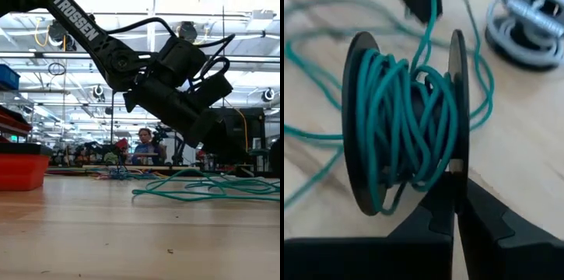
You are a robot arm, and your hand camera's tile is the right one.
Q: To point the jaws dead-on at the small black spool at pixel (404, 117), how much should they move horizontally and vertically in the tool frame (inches)?
A: 0.8 inches left and 1.3 inches up, roughly.
Q: depth of the small black spool at pixel (404, 117)
Report lengths in inches.
A: Around 3.6 inches.
